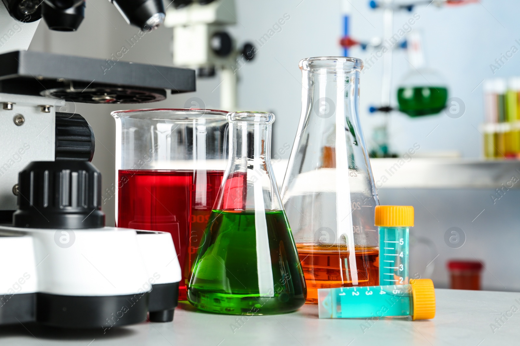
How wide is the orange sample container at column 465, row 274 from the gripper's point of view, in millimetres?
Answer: 44 millimetres
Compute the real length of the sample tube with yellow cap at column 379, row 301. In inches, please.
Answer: 2.4 inches
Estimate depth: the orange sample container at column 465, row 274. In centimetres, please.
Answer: 127.1 centimetres
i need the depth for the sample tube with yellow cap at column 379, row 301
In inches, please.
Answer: 17.4 inches
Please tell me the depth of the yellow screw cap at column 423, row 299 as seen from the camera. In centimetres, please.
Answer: 43.5 centimetres
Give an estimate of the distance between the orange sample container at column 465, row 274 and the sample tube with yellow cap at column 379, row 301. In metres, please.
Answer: 0.871 metres
